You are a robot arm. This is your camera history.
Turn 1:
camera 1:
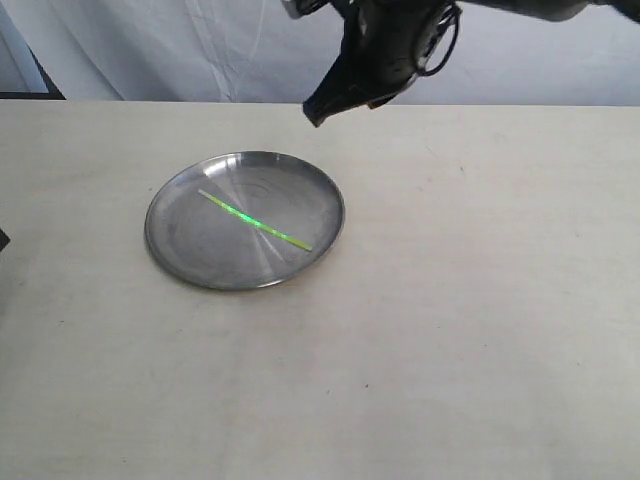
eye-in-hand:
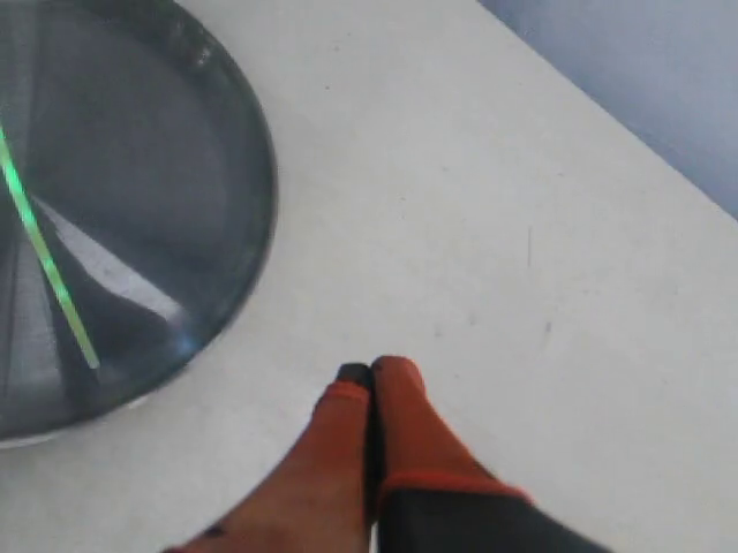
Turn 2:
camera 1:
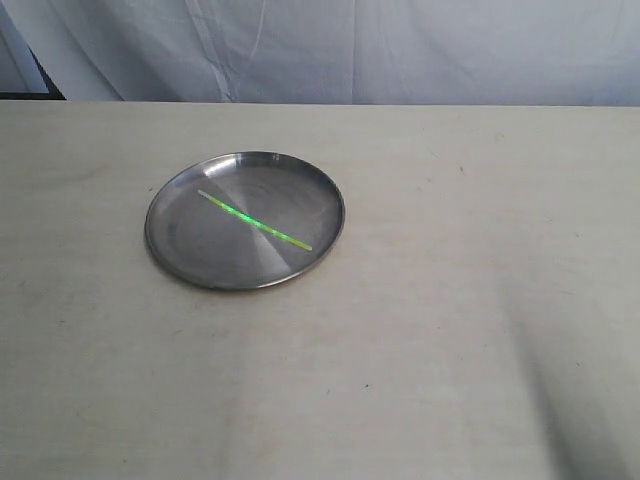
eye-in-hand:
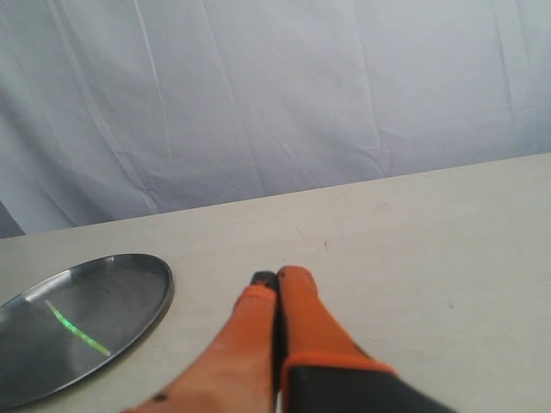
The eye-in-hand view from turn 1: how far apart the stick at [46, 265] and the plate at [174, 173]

0.080 m.

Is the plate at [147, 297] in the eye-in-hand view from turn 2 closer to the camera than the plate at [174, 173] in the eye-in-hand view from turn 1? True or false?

False.

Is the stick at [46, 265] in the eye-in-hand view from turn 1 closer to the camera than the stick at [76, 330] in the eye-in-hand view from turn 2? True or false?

True.

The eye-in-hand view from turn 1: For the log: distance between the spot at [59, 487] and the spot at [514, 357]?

0.267 m.

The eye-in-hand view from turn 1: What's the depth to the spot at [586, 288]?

0.402 m.

